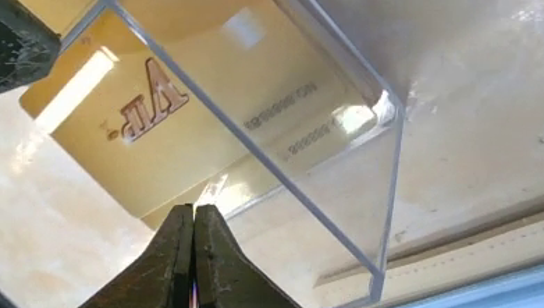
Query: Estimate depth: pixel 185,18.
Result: Approximately 14.6 cm.
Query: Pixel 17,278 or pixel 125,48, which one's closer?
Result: Pixel 125,48.
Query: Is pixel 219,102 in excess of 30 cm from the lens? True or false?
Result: False.
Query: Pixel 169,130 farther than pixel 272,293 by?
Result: Approximately 7.4 cm.
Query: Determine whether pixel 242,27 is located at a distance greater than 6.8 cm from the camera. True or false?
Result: True.
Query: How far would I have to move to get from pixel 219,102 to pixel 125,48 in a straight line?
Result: Approximately 2.9 cm.
